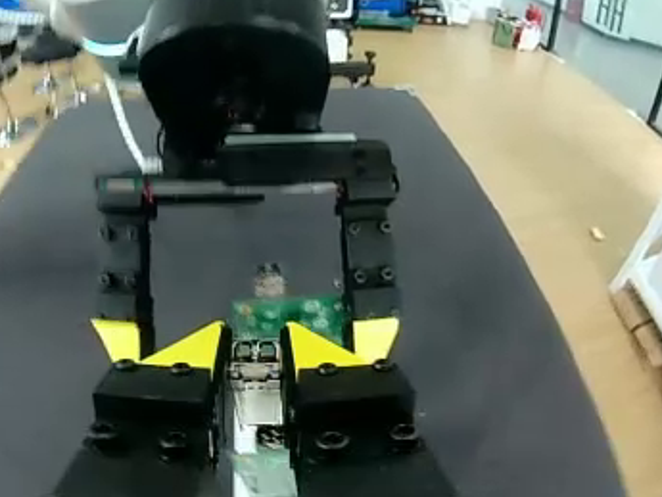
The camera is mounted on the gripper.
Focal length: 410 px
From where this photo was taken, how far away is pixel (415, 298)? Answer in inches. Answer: 15.1
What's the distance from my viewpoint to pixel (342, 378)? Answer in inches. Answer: 3.5
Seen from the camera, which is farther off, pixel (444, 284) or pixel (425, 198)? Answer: pixel (425, 198)
